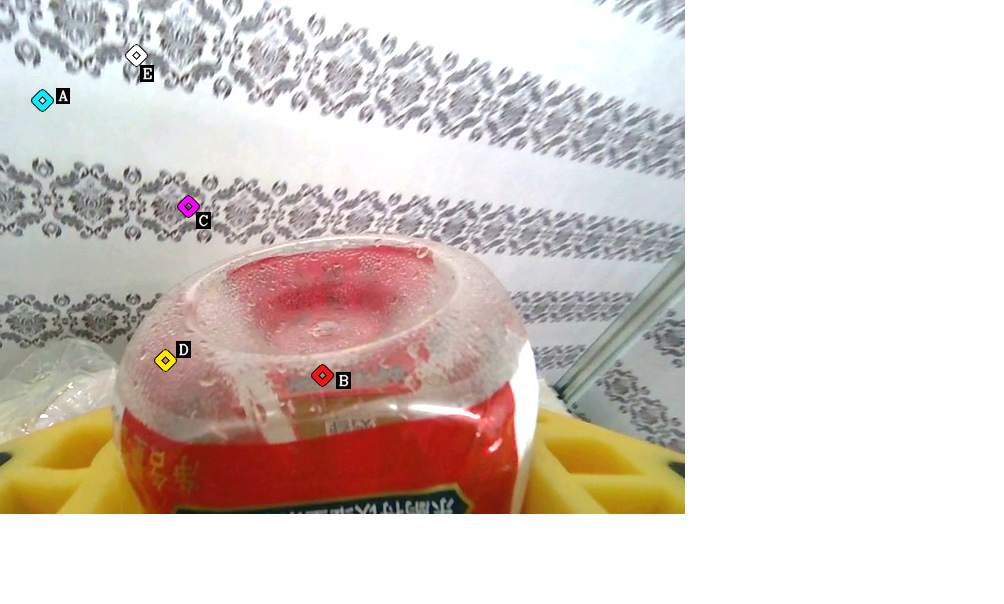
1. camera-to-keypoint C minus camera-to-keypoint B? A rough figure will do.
Close to 12 inches.
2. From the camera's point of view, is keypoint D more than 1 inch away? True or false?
true
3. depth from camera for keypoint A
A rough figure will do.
Approximately 11 inches.
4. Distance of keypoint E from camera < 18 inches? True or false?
true
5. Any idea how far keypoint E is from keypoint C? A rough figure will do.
Estimated: 5 inches.
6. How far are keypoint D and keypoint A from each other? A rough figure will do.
About 12 inches apart.
